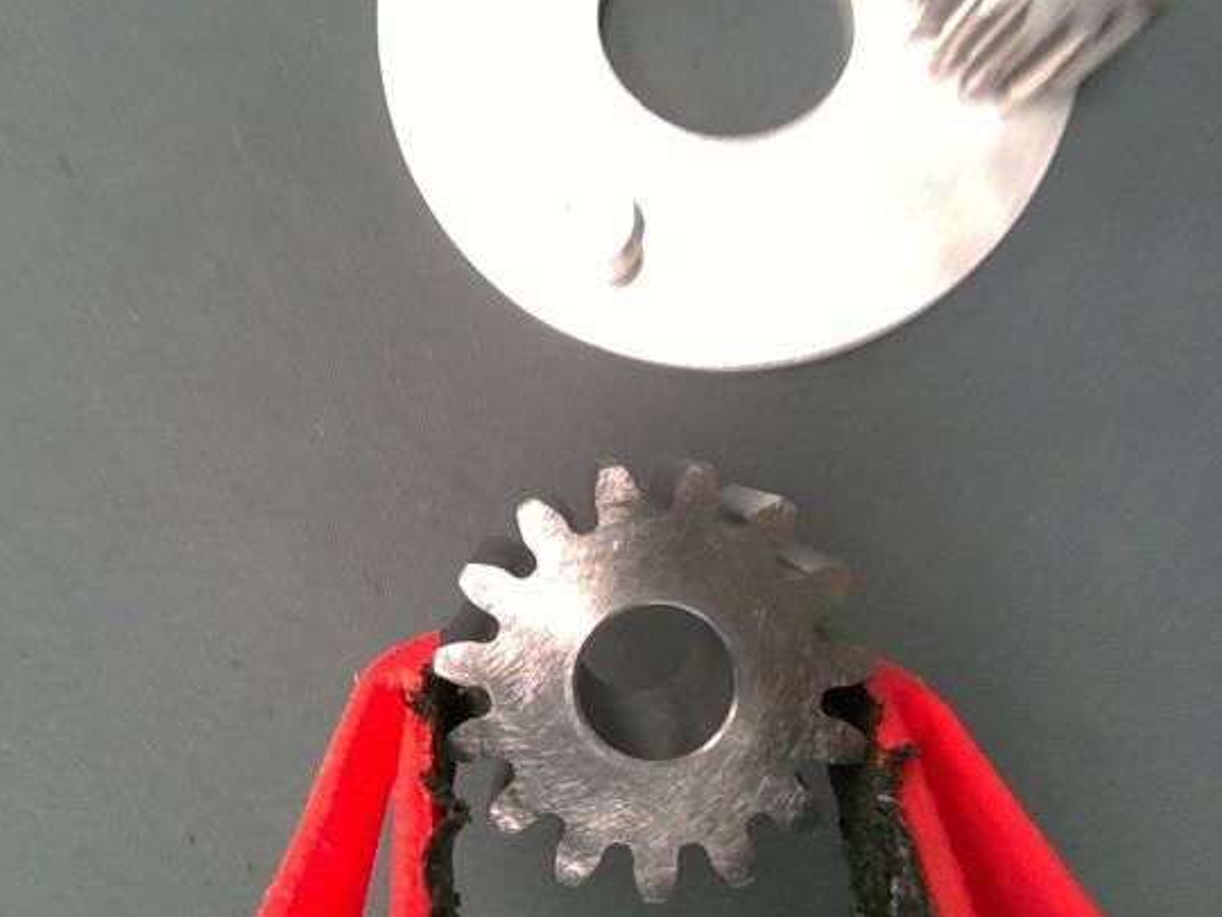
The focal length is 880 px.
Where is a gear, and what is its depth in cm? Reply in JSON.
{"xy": [704, 551], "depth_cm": 8.0}
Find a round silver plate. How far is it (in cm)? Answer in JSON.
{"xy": [668, 245], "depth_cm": 16.8}
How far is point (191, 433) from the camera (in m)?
0.174
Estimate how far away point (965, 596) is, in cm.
16.9
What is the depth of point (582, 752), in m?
0.080
